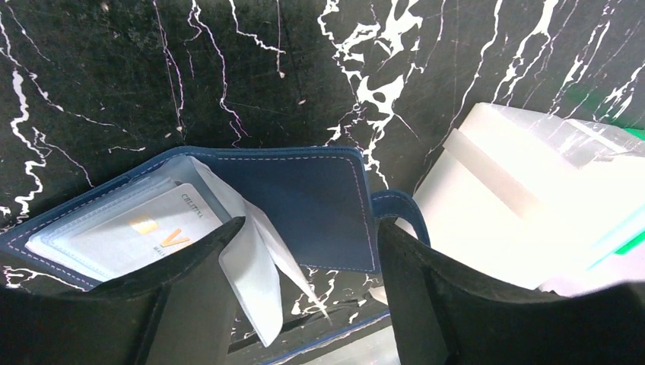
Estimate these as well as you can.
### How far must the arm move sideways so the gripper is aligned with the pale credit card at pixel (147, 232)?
That's 73 millimetres to the left.

